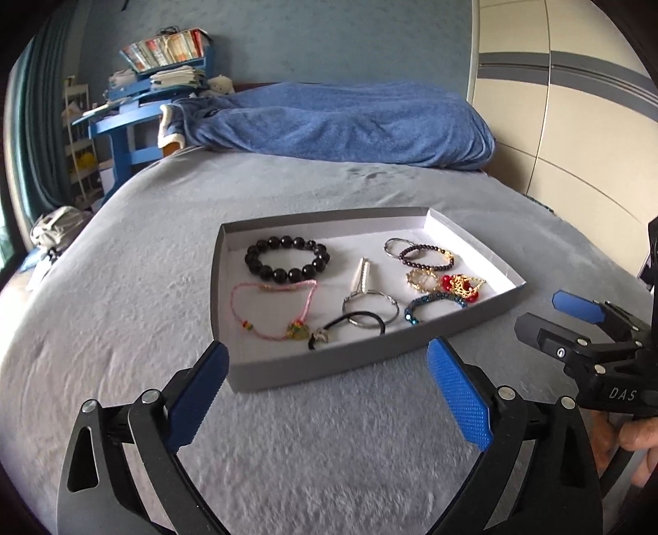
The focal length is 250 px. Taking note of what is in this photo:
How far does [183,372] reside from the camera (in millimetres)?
79

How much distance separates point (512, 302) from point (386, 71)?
1825mm

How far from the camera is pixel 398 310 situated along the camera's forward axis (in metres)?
0.22

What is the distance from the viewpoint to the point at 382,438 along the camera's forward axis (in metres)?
0.13

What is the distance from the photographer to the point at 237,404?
0.459 ft

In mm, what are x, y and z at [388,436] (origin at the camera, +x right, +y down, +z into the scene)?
(37, 100, 129)

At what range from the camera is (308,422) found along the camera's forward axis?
0.14 meters

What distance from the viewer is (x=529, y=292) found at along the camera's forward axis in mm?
256

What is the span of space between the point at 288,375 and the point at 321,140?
87.3 cm

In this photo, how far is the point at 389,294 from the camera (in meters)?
0.24

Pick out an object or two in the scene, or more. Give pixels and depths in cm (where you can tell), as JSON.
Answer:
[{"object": "blue bead bracelet", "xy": [428, 305]}, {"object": "black hair tie", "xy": [354, 325]}, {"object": "pink cord bracelet", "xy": [272, 309]}, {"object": "wardrobe", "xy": [576, 103]}, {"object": "grey bed", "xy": [123, 309], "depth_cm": 18.8}, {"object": "blue blanket", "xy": [350, 119], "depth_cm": 83.5}]

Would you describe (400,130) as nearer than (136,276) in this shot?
No

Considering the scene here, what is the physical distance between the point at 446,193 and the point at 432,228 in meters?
0.30

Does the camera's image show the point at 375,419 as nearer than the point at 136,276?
Yes

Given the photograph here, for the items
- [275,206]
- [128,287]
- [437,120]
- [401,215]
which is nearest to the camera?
[128,287]

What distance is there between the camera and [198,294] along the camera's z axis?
0.22 m

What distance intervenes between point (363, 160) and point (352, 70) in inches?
41.46

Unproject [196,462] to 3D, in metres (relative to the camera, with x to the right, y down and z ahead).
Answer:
(-0.077, 0.111, 0.101)
